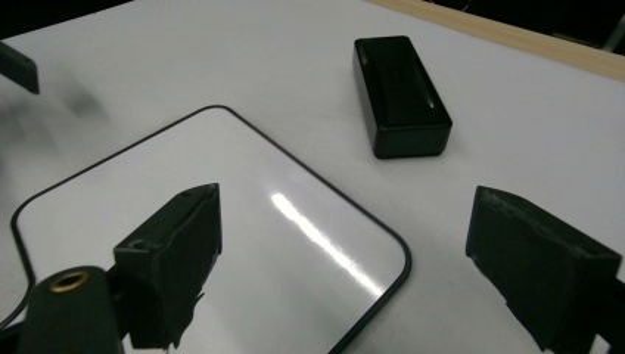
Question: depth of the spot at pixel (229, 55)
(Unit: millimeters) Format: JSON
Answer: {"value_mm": 334}

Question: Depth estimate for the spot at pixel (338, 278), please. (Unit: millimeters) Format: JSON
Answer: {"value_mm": 164}

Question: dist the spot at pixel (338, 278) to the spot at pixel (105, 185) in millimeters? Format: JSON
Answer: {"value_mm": 170}

